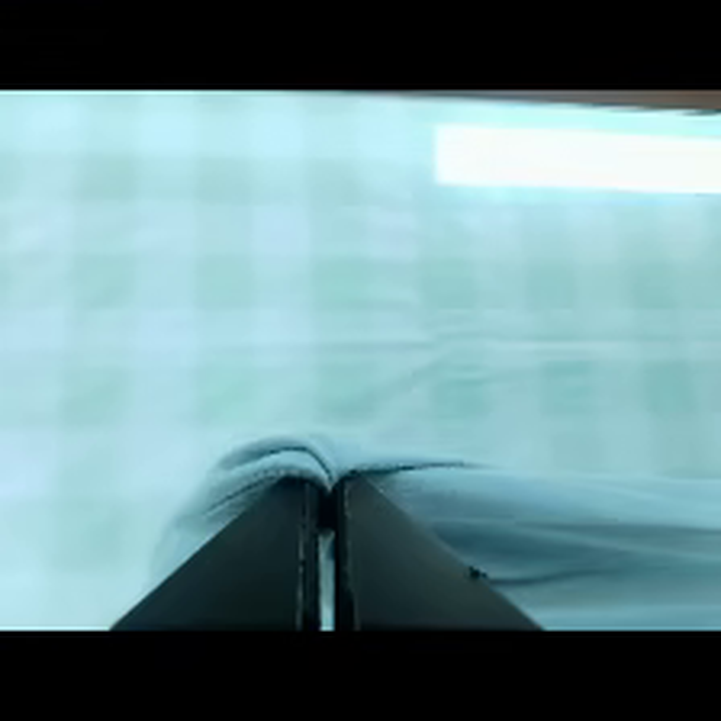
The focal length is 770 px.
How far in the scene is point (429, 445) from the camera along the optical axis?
493 mm

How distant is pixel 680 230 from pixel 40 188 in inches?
18.26

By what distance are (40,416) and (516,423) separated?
0.30 m

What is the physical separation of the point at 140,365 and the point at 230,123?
194 millimetres

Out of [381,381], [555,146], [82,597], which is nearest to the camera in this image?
[82,597]

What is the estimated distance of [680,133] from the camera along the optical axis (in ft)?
2.04

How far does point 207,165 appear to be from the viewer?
21.26 inches

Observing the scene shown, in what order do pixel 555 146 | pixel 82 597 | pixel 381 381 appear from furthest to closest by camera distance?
pixel 555 146, pixel 381 381, pixel 82 597

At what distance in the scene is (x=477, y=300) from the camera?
53.8 cm

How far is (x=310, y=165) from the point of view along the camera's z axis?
1.814 feet

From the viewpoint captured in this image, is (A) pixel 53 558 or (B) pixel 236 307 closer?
(A) pixel 53 558

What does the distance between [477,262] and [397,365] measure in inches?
4.02

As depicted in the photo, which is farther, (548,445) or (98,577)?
(548,445)

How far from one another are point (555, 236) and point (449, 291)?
9.7cm

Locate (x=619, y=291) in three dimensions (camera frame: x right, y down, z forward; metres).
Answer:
(0.205, -0.059, 0.559)

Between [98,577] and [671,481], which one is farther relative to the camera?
[671,481]

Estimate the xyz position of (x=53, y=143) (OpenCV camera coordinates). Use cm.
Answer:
(-19.2, -15.6, 52.5)

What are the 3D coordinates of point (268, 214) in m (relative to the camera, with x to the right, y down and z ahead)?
(-0.046, -0.110, 0.534)

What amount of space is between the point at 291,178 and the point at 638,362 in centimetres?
27.6

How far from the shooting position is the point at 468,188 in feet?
1.86

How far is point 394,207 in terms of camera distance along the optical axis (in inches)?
21.71

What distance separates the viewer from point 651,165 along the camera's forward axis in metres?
0.60

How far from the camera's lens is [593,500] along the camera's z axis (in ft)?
1.61
